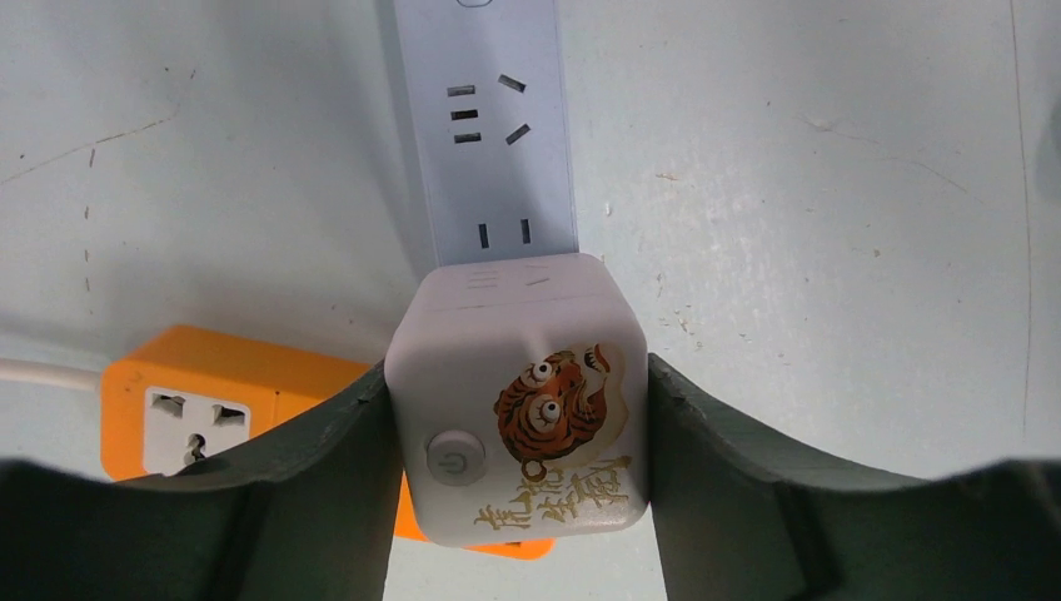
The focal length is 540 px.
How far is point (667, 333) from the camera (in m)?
0.203
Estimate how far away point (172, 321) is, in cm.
19.7
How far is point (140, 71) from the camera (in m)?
0.170
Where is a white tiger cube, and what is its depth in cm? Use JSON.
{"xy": [519, 432], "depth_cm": 11.7}
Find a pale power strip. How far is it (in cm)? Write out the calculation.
Position in the image: (482, 125)
Edges: (415, 133), (564, 119)
Span in the image = √((564 − 415)² + (133 − 119)²) = 150 px
Real span ≈ 4.3 cm
Distance = focal length × real span ÷ span in the image = 540 × 4.3 ÷ 150 = 15.5 cm
